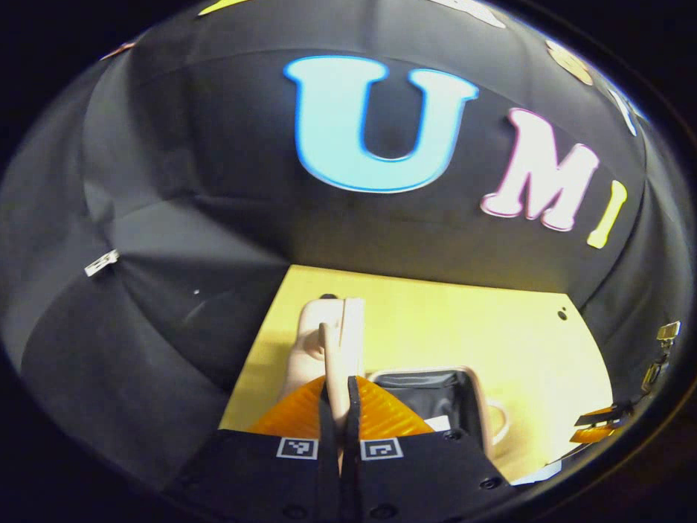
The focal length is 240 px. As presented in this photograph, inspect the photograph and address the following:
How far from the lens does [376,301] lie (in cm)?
65.2

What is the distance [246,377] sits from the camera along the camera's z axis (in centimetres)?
42.5

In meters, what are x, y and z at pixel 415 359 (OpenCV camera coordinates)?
(0.159, 0.260, 0.499)

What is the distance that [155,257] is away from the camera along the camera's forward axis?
452mm

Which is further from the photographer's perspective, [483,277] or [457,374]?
[483,277]

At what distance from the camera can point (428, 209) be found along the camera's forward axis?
48.6 cm

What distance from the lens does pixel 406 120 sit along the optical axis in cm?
33.5

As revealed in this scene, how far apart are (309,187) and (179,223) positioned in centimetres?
34.7

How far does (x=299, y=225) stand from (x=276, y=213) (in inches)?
2.51

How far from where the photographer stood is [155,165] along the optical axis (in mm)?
353

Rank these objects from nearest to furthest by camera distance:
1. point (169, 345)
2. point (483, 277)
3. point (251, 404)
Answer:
point (251, 404)
point (169, 345)
point (483, 277)

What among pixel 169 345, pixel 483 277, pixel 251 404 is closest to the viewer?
pixel 251 404

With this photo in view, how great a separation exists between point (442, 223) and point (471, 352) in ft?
1.24

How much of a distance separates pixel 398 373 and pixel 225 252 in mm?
559

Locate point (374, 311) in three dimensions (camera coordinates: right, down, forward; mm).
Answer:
(70, 152, 623)

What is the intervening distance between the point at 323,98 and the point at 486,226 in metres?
0.47

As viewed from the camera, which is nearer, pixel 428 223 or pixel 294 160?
pixel 294 160

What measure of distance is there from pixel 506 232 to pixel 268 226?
604mm

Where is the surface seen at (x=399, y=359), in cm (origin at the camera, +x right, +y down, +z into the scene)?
(12.1, 25.7, 50.0)

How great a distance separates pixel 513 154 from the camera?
1.138 ft

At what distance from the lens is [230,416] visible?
1.114 feet

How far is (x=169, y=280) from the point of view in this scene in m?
0.50

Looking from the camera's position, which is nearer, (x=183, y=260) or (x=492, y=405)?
(x=492, y=405)
